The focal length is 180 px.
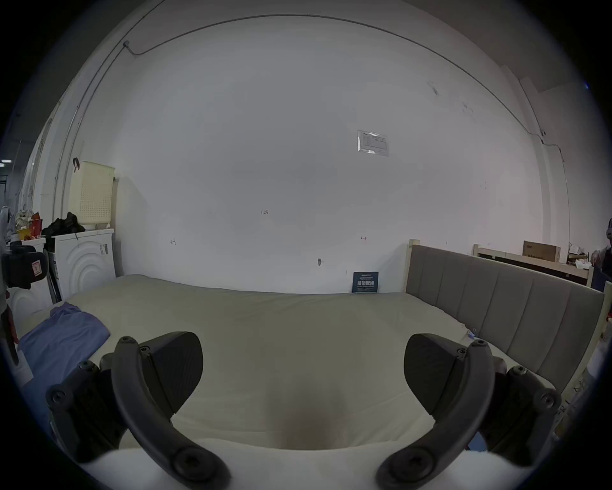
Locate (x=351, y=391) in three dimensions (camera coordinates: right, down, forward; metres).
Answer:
(0.111, 0.357, 0.339)

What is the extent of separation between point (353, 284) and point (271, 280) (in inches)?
20.13

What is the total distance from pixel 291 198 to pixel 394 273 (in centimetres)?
83.2

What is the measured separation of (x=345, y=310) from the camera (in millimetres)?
813

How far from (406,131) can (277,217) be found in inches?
44.24

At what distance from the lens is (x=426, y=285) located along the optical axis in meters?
0.83

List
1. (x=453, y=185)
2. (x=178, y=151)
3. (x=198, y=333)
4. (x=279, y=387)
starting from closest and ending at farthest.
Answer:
(x=279, y=387)
(x=198, y=333)
(x=178, y=151)
(x=453, y=185)

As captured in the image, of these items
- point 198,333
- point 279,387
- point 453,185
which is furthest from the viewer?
point 453,185

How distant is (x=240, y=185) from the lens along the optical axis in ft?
3.27

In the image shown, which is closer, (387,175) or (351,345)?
(351,345)

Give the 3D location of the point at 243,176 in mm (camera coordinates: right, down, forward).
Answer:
(-374, -409, 990)

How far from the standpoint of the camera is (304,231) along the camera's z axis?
1.06 m

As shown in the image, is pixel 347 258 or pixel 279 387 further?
pixel 347 258

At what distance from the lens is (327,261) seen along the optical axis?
1.09 metres

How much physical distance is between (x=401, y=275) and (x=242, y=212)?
3.678ft

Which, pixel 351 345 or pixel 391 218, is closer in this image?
pixel 351 345

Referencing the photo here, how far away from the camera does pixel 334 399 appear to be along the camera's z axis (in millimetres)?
318

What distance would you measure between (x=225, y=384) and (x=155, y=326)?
399 mm

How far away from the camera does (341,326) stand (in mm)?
657

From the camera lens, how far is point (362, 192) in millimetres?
1057

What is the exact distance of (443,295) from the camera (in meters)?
0.68

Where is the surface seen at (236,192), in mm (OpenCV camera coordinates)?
(-411, -313, 999)

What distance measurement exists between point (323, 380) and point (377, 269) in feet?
2.85
